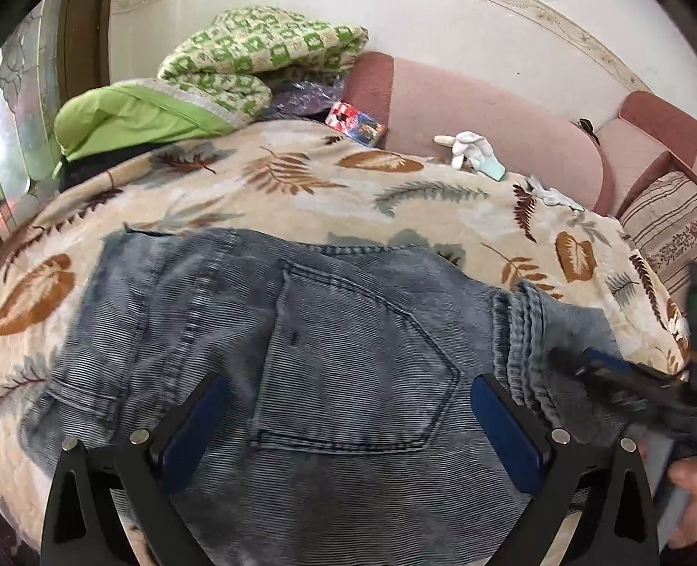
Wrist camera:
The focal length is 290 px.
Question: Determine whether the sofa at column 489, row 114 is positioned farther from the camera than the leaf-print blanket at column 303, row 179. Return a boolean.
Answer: true

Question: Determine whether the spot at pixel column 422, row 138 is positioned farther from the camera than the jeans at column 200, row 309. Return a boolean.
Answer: true

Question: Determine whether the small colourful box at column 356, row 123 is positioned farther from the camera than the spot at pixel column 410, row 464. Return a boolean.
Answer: true

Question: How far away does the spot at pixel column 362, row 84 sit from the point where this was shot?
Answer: ~20.0in

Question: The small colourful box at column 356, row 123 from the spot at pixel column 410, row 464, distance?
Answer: ~22.6in

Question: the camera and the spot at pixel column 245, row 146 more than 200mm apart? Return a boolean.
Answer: true

